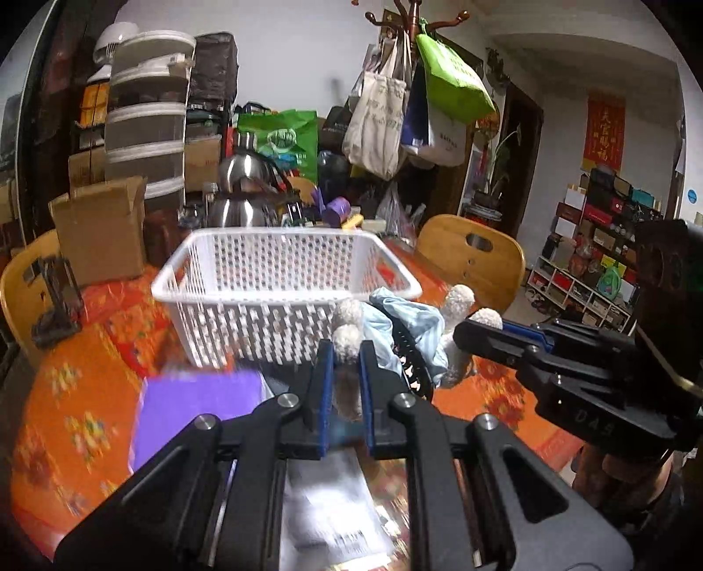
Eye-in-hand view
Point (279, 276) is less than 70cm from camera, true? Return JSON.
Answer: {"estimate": true}
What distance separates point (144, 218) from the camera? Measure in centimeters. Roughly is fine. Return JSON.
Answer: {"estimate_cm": 48}
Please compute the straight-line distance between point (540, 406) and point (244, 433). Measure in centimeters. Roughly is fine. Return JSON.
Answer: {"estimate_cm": 12}
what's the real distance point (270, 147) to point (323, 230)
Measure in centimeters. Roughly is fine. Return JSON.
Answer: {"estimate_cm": 84}
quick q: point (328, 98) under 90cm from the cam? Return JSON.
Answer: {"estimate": false}
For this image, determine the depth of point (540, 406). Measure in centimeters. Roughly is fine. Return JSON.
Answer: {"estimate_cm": 9}
